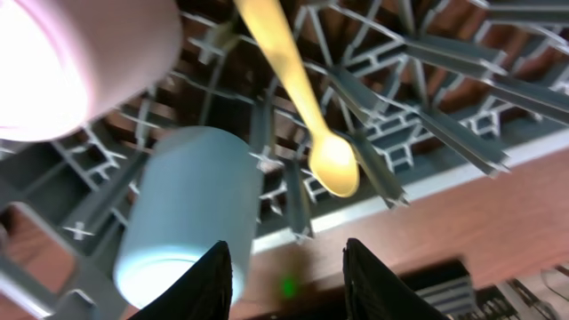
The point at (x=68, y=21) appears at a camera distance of 8.0cm.
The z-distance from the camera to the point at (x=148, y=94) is 19.4cm.
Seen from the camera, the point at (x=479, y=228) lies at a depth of 29.0cm.
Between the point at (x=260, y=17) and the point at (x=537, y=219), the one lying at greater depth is the point at (x=537, y=219).
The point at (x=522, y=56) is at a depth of 19.7cm.
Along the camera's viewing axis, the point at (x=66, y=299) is 18.1cm out.
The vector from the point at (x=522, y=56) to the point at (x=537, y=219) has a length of 18.5cm.
